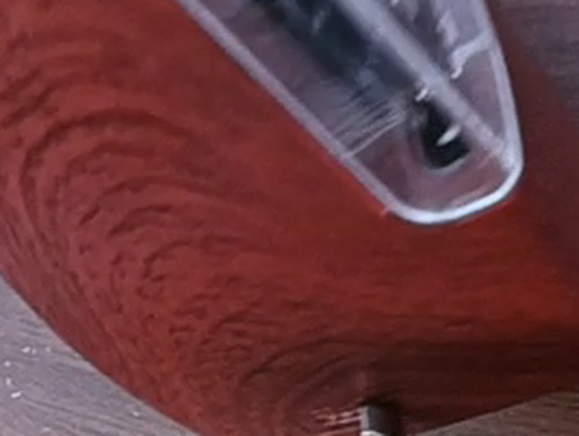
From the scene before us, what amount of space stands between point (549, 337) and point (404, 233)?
0.134 feet

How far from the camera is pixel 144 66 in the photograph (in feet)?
0.261

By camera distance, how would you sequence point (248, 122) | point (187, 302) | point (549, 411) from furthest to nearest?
point (549, 411), point (187, 302), point (248, 122)

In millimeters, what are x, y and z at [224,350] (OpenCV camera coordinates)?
(-11, 22, 121)

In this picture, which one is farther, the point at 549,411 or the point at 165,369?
the point at 549,411

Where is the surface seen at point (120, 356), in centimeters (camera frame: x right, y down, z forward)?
(-3.0, 2.5, 12.6)

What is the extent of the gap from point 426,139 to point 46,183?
0.050 metres

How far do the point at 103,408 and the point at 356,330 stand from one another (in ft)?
0.450

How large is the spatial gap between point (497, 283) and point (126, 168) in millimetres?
57

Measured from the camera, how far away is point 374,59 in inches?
3.37

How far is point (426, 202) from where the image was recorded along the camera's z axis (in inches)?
3.80

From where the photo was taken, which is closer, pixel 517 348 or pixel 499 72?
pixel 499 72

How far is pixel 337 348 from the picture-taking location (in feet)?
0.395

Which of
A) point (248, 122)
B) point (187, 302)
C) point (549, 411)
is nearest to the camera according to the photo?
point (248, 122)

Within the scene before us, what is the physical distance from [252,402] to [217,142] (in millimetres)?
66

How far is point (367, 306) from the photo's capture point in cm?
11.2

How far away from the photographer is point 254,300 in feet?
0.363

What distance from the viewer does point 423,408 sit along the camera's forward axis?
14.0 cm

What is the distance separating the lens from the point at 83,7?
0.244 ft

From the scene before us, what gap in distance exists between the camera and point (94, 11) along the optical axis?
0.075 m

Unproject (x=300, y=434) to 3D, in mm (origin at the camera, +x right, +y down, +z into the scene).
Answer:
(1, 45, 150)

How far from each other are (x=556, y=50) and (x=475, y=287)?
105 millimetres
